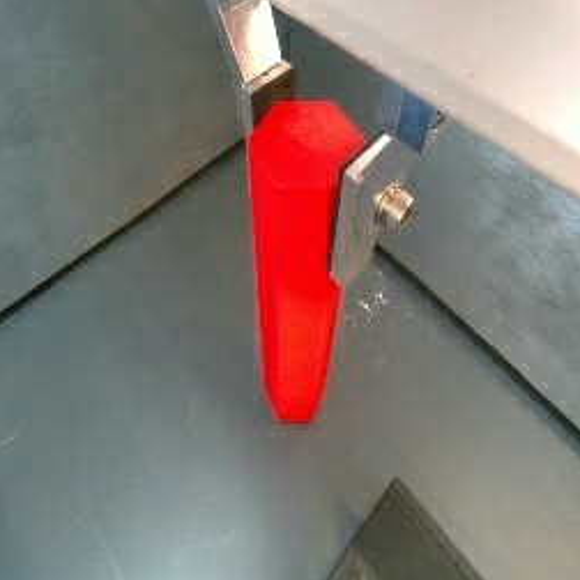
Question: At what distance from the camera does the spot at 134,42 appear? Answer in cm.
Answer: 29.3 cm

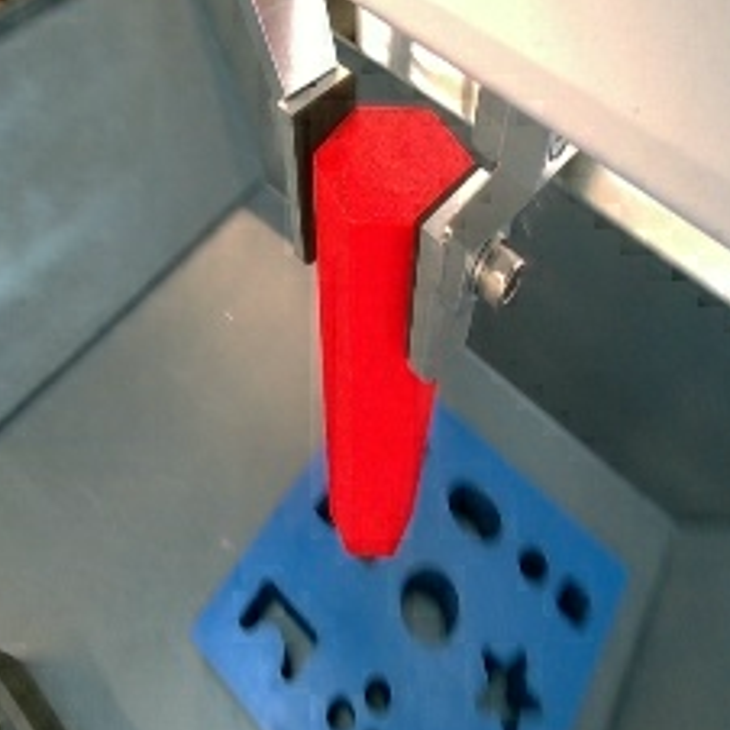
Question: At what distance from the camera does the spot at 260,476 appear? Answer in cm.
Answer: 44.4 cm

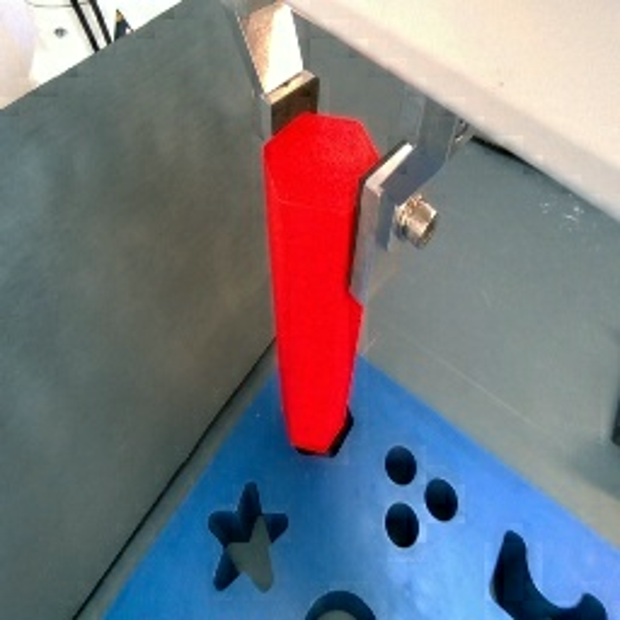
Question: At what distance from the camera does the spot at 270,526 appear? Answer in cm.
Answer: 22.6 cm

